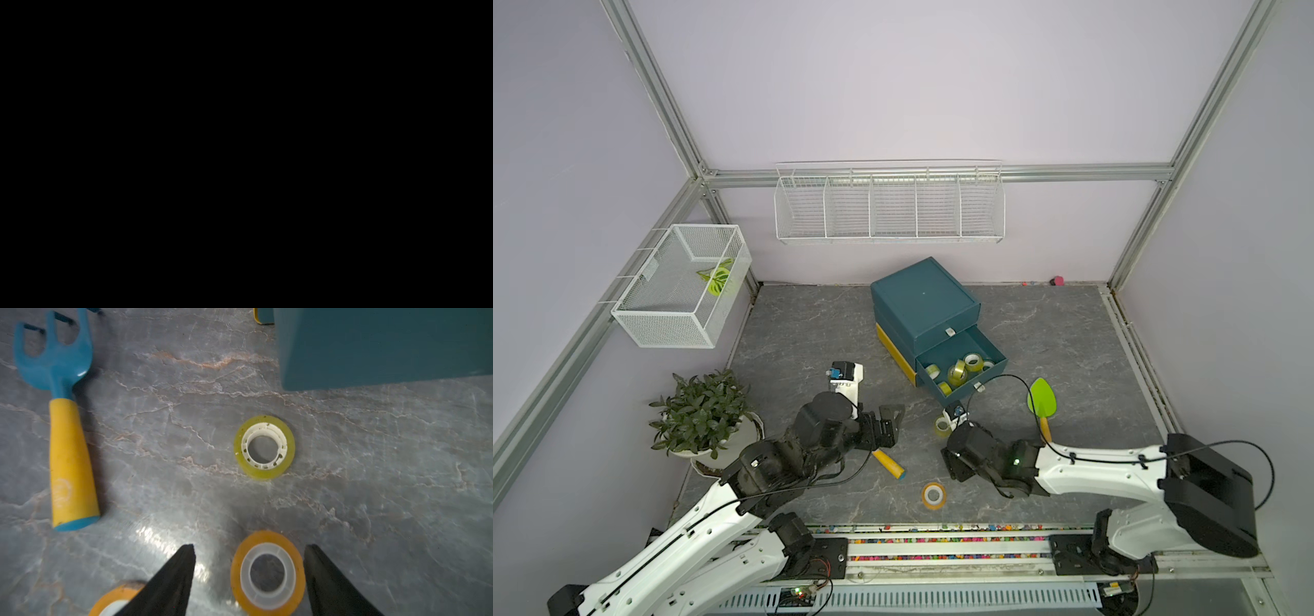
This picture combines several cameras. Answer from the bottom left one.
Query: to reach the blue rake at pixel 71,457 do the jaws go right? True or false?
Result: False
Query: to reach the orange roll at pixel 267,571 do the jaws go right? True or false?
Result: True
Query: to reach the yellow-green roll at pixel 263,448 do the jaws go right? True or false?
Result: True
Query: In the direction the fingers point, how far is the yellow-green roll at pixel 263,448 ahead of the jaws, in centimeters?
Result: About 7.4 centimeters
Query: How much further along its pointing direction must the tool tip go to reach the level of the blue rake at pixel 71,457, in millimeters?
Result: About 58 millimeters
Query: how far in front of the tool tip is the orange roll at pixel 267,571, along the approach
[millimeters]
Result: About 18 millimeters
